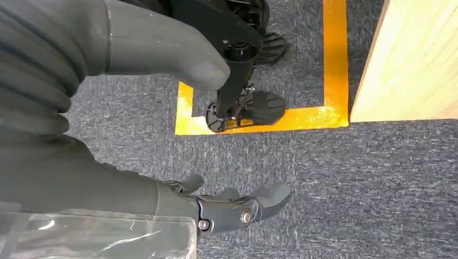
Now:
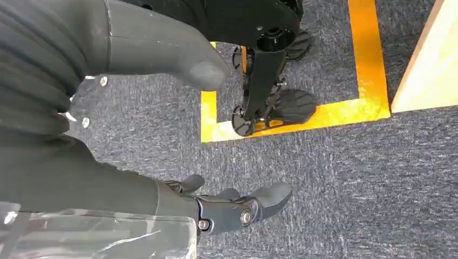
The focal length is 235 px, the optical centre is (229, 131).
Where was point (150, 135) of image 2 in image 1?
[125, 123]
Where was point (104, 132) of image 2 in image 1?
[78, 116]
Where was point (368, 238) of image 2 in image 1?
[318, 233]
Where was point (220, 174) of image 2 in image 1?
[191, 166]
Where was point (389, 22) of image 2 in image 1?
[356, 38]
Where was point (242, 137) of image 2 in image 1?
[214, 133]
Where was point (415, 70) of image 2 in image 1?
[364, 89]
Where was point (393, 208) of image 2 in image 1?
[342, 208]
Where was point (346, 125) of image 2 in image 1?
[310, 130]
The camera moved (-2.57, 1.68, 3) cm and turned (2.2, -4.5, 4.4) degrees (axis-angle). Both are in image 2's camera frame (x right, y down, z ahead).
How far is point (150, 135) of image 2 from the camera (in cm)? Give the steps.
Match in image 1: (125, 123)
Lens distortion: small
Without the rotation = (125, 123) rotated by (-2.2, 4.5, -4.4) degrees = (146, 139)
Disparity in x = 146 - 150 = -4 px, too small to triangulate
Depth by eye ≈ 87.6 cm
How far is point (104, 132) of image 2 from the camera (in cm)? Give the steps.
Match in image 1: (78, 116)
Lens distortion: small
Without the rotation = (78, 116) rotated by (-2.2, 4.5, -4.4) degrees = (103, 136)
Disparity in y = 136 - 132 = 4 px, too small to triangulate
Depth by eye ≈ 100.0 cm
